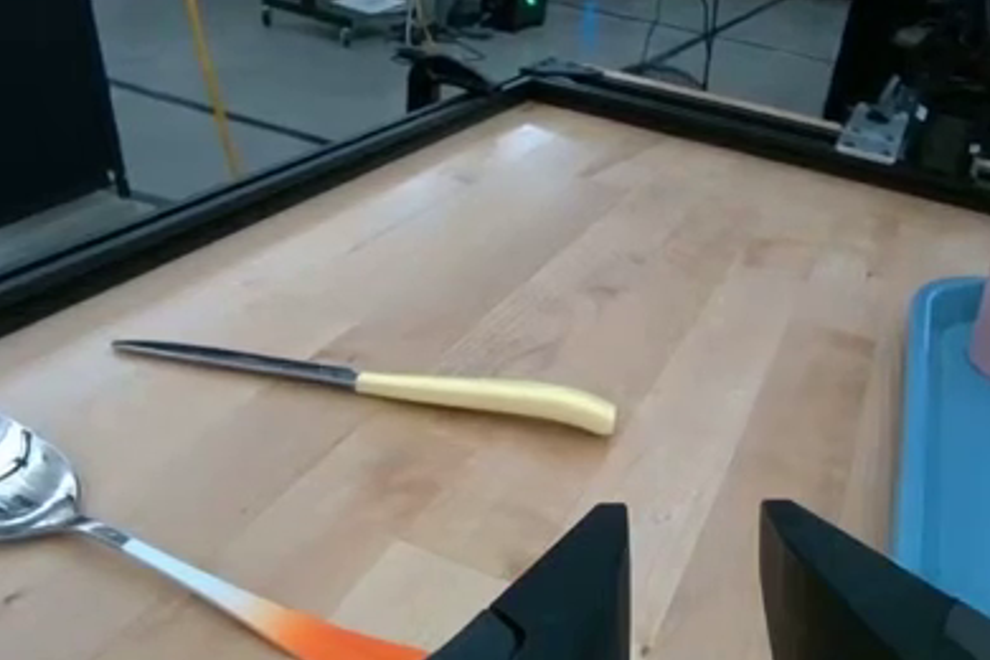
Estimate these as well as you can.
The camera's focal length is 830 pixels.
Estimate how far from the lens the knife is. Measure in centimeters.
Maybe 34.4 cm.

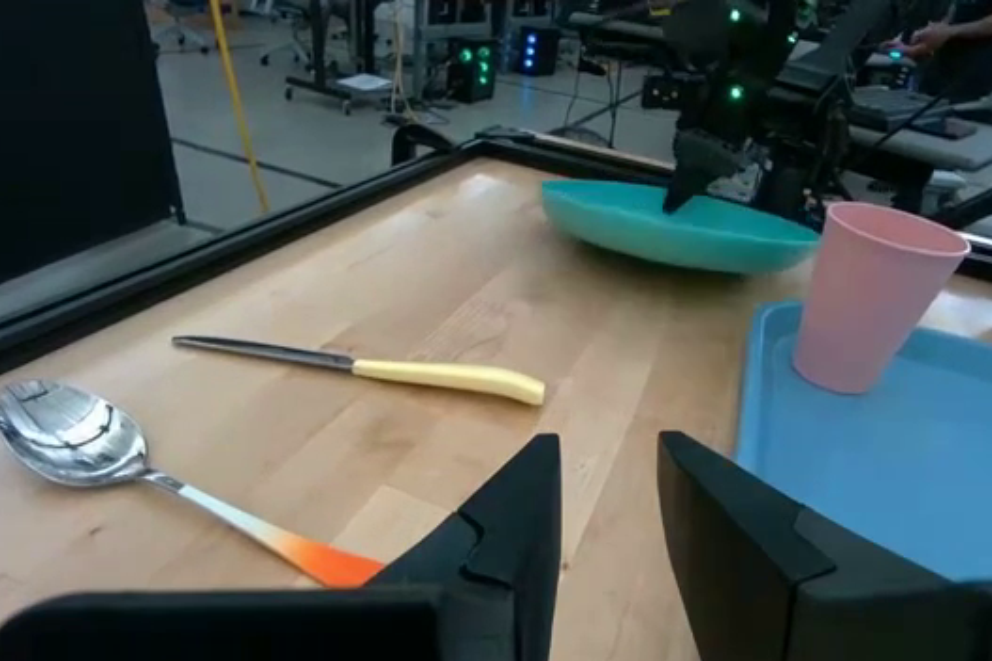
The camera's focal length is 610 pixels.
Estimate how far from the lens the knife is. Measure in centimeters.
Maybe 34.6 cm.

